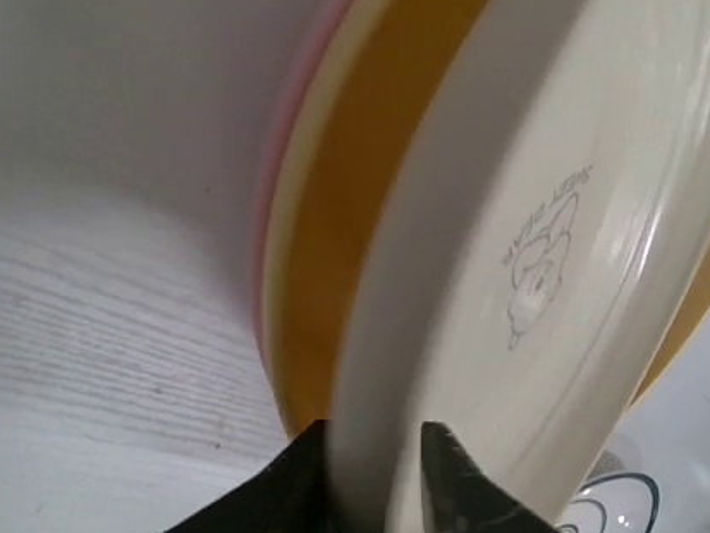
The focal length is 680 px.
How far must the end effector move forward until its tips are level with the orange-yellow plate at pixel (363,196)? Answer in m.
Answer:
~0.033 meters.
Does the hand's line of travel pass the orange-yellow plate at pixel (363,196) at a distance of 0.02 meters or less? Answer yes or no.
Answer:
No.
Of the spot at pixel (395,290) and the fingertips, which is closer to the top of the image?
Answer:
The spot at pixel (395,290).
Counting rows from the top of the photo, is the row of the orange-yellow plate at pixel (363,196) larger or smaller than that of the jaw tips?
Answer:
Smaller.
